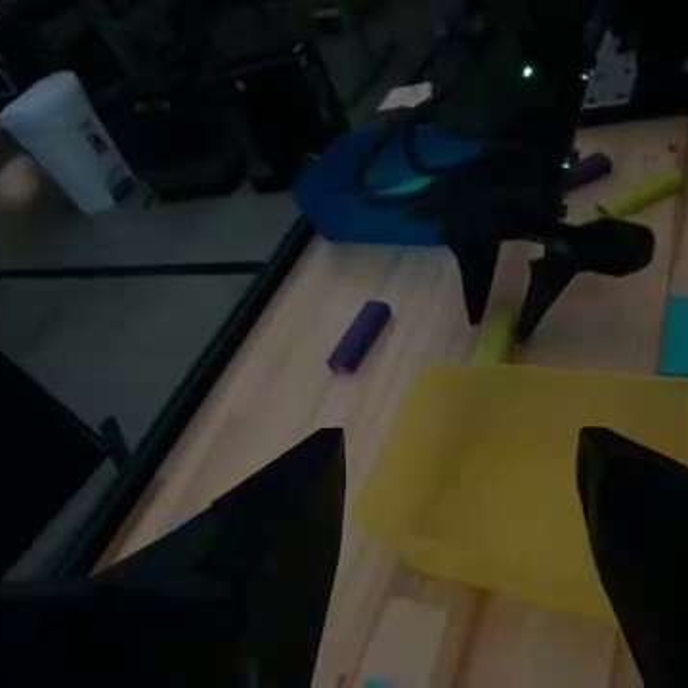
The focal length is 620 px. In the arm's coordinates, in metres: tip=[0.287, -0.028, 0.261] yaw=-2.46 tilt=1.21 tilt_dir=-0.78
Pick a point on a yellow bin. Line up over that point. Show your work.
Yellow bin: pixel (553, 476)
Going straight down, the gripper lands: below the picture
Error right in the picture ~ 0.015 m
Error up in the picture ~ 0.174 m
Picture right, in the arm's axes = (cos(yaw), sin(yaw)) = (cos(-2.46), sin(-2.46)) = (-0.777, -0.630)
Picture up, in the arm's axes = (-sin(yaw), cos(yaw)) = (0.630, -0.777)
Move = error right * picture right + error up * picture up = 0.015 * (-0.777, -0.630) + 0.174 * (0.630, -0.777) = (0.098, -0.145) m
Target = tip + move = (0.287, -0.028) + (0.098, -0.145) = (0.385, -0.173) m
Distance to move = sqrt(0.098**2 + (-0.145)**2) = 0.175 m
Lined up already (within 0.02 m)? 0.175 >= 0.02, so no
